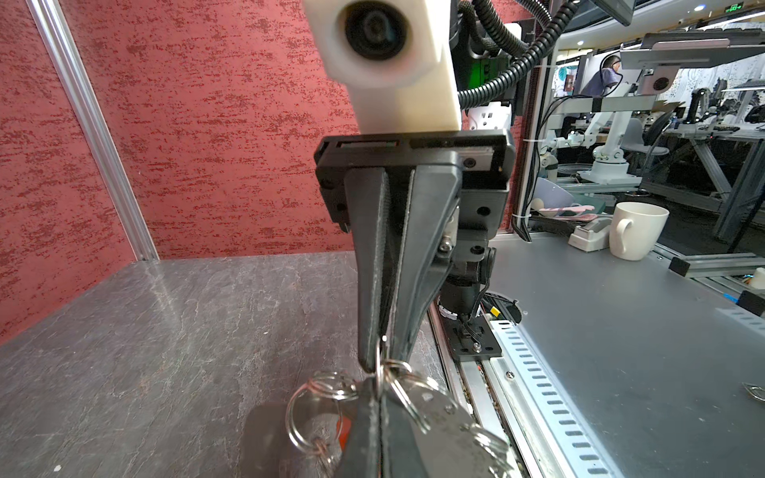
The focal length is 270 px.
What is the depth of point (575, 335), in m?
0.406
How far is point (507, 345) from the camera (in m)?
0.398
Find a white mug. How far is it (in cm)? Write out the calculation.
Location: (638, 221)
Edge pixels: (629, 259), (644, 203)
Span in pixels = √((644 − 629)² + (259 − 203)²) = 58 px
Real span ≈ 11.5 cm
Distance from the camera = focal length × real span ÷ span in pixels = 270 × 11.5 ÷ 58 = 53.5 cm
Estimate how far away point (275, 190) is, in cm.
69.6
